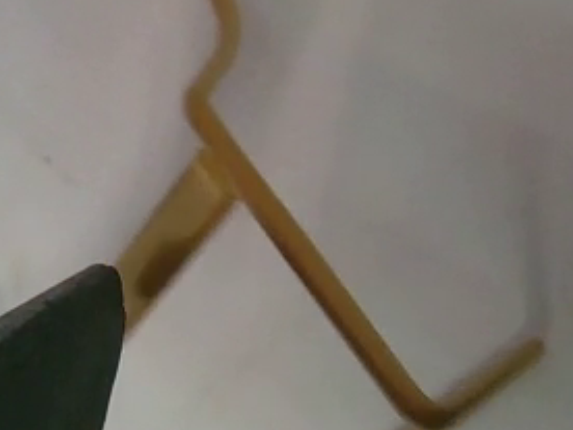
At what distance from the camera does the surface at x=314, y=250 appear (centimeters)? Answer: Depth: 18.8 cm.
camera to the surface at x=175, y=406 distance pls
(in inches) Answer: Estimated at 9.1 in.
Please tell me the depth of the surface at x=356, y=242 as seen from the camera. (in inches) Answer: 7.1 in, roughly.
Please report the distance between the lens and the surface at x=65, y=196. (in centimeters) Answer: Its depth is about 24.2 cm.
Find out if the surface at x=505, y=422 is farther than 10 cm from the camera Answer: Yep.
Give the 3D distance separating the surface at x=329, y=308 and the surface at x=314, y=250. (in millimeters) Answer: About 14 mm.
